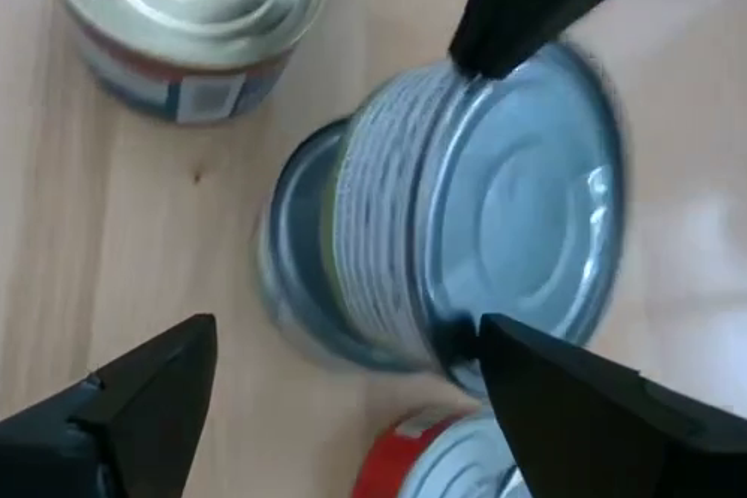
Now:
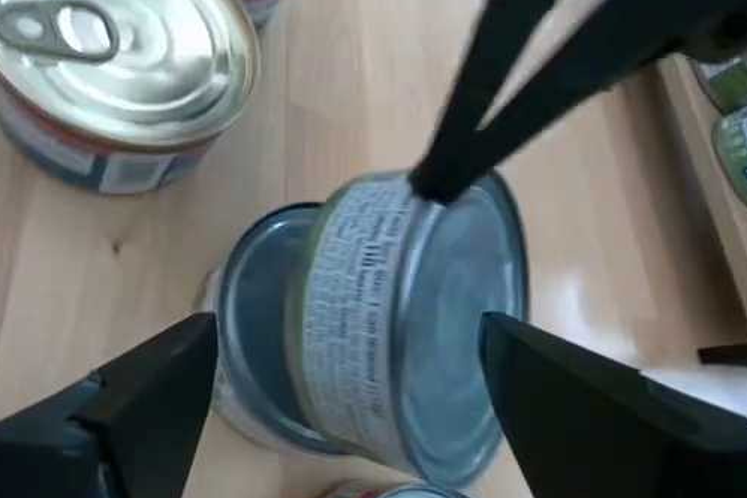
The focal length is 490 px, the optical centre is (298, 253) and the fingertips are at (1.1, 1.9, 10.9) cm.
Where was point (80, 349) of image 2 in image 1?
[167, 289]
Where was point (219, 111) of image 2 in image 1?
[289, 24]
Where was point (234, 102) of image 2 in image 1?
[304, 13]
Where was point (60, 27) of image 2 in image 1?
out of view
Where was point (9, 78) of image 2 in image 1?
[84, 12]
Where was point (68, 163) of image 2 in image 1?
[145, 94]
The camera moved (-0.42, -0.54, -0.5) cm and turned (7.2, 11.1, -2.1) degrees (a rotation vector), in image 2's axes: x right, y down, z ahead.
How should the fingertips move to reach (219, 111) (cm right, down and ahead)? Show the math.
Same point in image 1: (289, 24)
Lens distortion: small, but there's too little parallax to triangulate reliably
Depth ≈ 15.7 cm
Right of the camera = (x − centre x) × depth / focal length = (219 − 298) × 15.7 / 490 = -2.5 cm
Down from the camera = (y − centre y) × depth / focal length = (111 − 253) × 15.7 / 490 = -4.5 cm
Offset = (right, down, depth) − fingertips = (-2.5, -4.5, 15.7) − (1.1, 1.9, 10.9) = (-3.6, -6.4, 4.8) cm
Between the fingers? no
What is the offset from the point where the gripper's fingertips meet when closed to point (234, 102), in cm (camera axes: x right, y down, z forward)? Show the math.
Same point in image 1: (304, 13)
Lens distortion: small
Corrected for the turn = (304, 13) rotated by (-7.2, -11.1, 2.1) degrees = (218, 81)
Disparity in y = 81 − 102 = -21 px
Pixels from centre = 81 − 253 = -172 px
Depth = (focal length × move down − pixels from centre × move ahead) / disparity = (490 × (-0.54) − (-172) × (-0.5)) / (-21) = (-264.6 − 86) / (-21) = -350.6 / (-21) = 16.7 cm
Right of the camera = (x − centre x) × depth / focal length = (234 − 298) × 16.7 / 490 = -2.2 cm
Down from the camera = (y − centre y) × depth / focal length = (102 − 253) × 16.7 / 490 = -5.1 cm
Offset = (right, down, depth) − fingertips = (-2.2, -5.1, 16.7) − (1.1, 1.9, 10.9) = (-3.3, -7.0, 5.8) cm
Between the fingers? no
